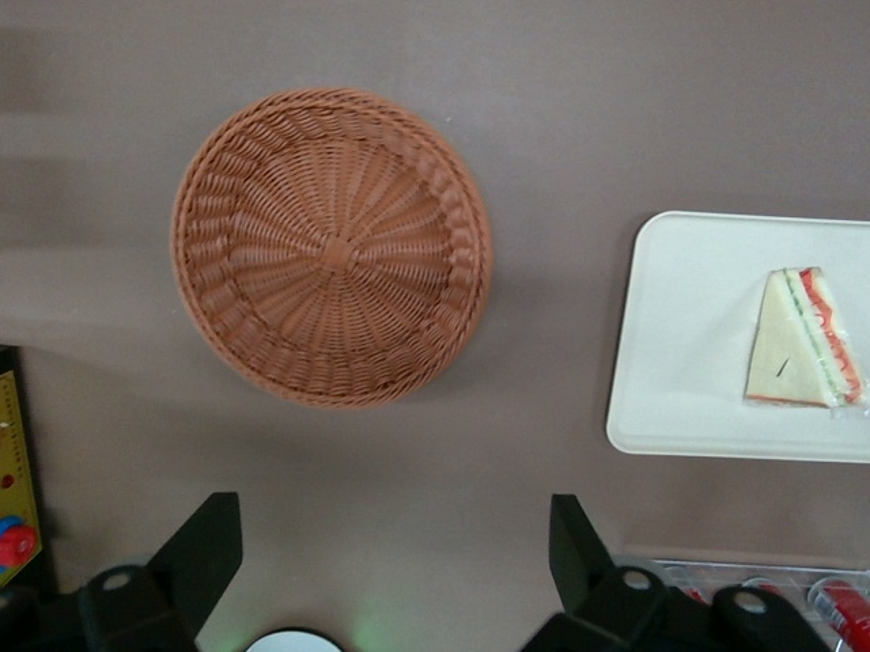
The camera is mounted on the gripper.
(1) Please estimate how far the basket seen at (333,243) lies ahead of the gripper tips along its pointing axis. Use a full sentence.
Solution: The along-axis distance from the fingertips to the basket seen at (333,243) works out to 14.7 inches.
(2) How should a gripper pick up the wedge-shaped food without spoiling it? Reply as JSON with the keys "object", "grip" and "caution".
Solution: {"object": "sandwich", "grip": "gentle, across its thickness", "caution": "avoid squeezing hard, as the soft bread and filling can be crushed"}
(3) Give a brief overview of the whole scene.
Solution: A robot's black gripper fingers reach in over a plain greyish surface. A round brown item made of wicker lies empty near the middle, with a wedge of sandwich on a white plate-like tray to the right. Partly visible at the edges are a yellow item with red and blue parts, a white round object, and red cans in a clear holder.
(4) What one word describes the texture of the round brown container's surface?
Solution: Woven
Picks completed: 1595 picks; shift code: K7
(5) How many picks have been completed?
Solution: 1595 picks
